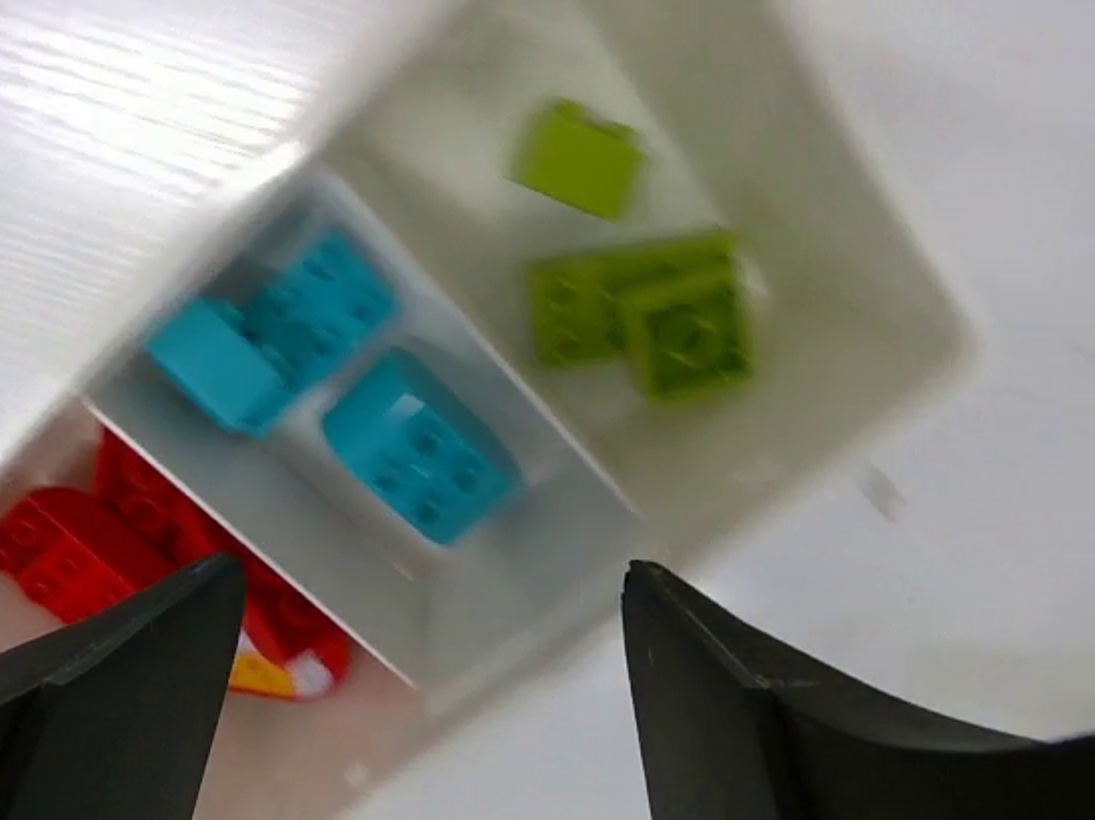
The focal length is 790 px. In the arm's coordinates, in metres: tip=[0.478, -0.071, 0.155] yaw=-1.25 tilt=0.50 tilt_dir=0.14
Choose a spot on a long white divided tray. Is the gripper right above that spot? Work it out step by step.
Long white divided tray: at (813, 201)
Going straight down, the gripper lands at: (406, 424)
Offset right in the picture ≈ 0.105 m
Offset up in the picture ≈ 0.064 m
Picture right, in the arm's axes = (cos(yaw), sin(yaw)) = (cos(-1.25), sin(-1.25)) = (0.315, -0.949)
Picture up, in the arm's axes = (-sin(yaw), cos(yaw)) = (0.949, 0.315)
Move = offset right × picture right + offset up × picture up = 0.105 × (0.315, -0.949) + 0.064 × (0.949, 0.315) = (0.094, -0.079) m
Goal = tip + move = (0.478, -0.071) + (0.094, -0.079) = (0.572, -0.150) m
Length of the move = √(0.094² + (-0.079)²) = 0.123 m
Lined up (within 0.02 m)? 0.123 ≥ 0.02, so no
